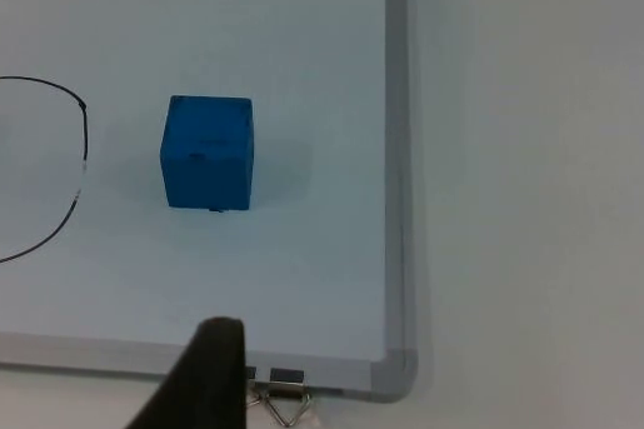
- open gripper how much for the blue cube?
(A) 3.5 centimeters
(B) 5.3 centimeters
- (B)
- please estimate depth for the metal clip
(A) 21.8 centimeters
(B) 39.7 centimeters
- (B)
